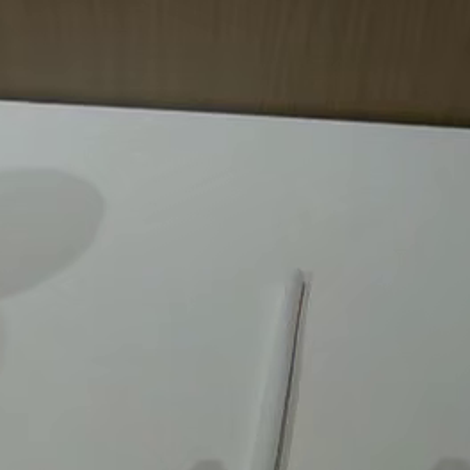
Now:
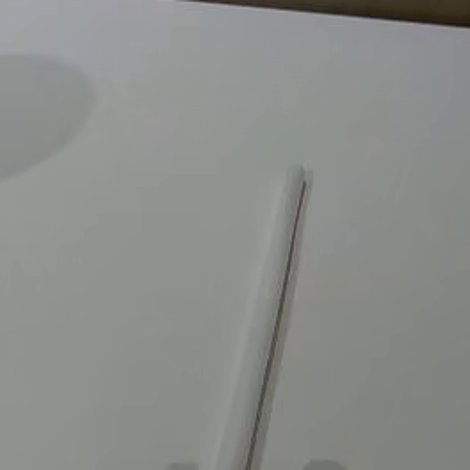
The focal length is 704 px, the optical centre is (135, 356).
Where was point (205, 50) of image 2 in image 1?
[206, 159]
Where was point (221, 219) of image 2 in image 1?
[228, 322]
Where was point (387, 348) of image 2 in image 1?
[390, 442]
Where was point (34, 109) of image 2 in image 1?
[49, 221]
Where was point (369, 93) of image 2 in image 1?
[361, 194]
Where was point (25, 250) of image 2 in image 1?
[46, 358]
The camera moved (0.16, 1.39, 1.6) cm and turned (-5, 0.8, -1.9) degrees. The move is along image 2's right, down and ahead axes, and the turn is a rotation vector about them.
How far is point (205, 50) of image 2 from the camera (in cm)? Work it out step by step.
In image 1: (206, 159)
Lens distortion: small
Without the rotation = (206, 159) rotated by (5, -0.8, 1.9) degrees = (206, 94)
Disparity in y = 94 − 50 = 44 px
Pixels from centre = 94 − 356 = -262 px
Depth = (focal length × move down − pixels from centre × move ahead) / disparity = (704 × 1.39 − (-262) × 1.6) / 44 = (978.56 − (-419.2)) / 44 = 1397.76 / 44 = 31.8 cm
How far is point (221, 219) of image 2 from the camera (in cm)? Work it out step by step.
In image 1: (228, 322)
Lens distortion: small
Without the rotation = (228, 322) rotated by (5, -0.8, 1.9) degrees = (221, 263)
Disparity in y = 263 − 219 = 44 px
Pixels from centre = 263 − 356 = -93 px
Depth = (focal length × move down − pixels from centre × move ahead) / disparity = (704 × 1.39 − (-93) × 1.6) / 44 = (978.56 − (-148.8)) / 44 = 1127.36 / 44 = 25.6 cm
